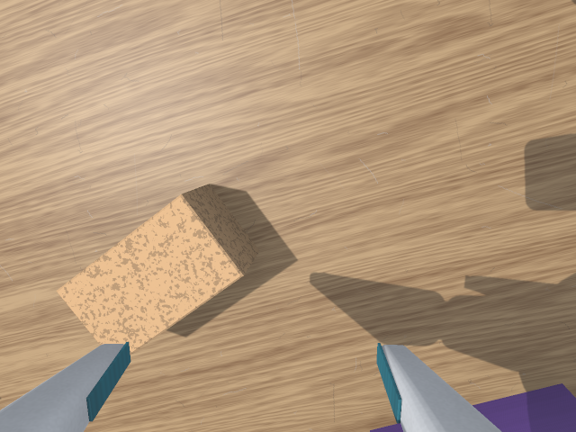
Operator: you're the gripper. is the box seen at x=161, y=271 less than 200 millimeters from your fingertips? Yes or no?
Robot: yes
Operator: Nearer to the end effector: the point at x=410, y=101 or the point at x=539, y=91?
Robot: The point at x=410, y=101 is closer.
Operator: If you want to line up with the point at x=393, y=150, is it a left or a right move?
Robot: Right, judging by the image.
Operator: Advance the TCP 200 millimeters along its approach direction: would it remain short of the point at x=393, y=150? Yes or no?
Robot: no
